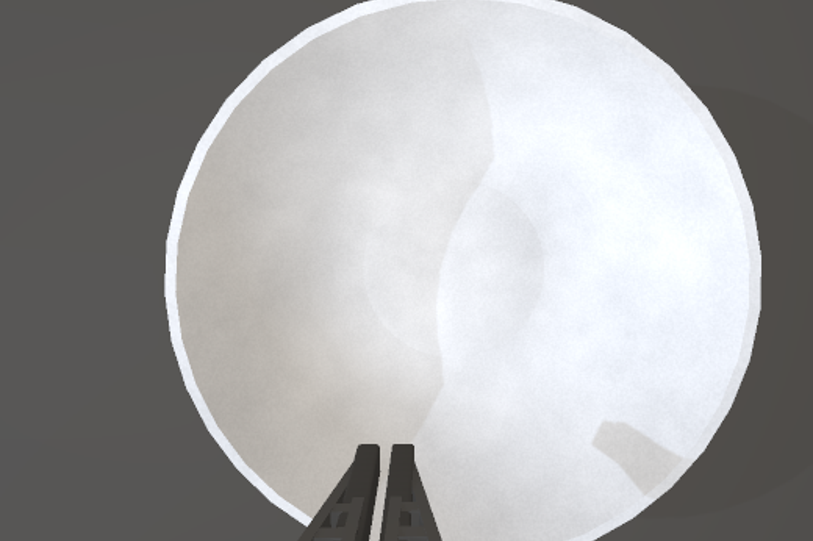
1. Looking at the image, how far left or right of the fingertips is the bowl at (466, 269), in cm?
right 2.4 centimeters
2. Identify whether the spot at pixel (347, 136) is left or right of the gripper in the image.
left
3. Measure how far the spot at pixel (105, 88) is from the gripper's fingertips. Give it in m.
0.163 meters
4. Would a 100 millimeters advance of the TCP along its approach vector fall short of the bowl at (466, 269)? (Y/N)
N
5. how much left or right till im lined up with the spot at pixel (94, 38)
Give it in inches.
left 4.3 inches
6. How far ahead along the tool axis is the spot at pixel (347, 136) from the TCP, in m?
0.051 meters
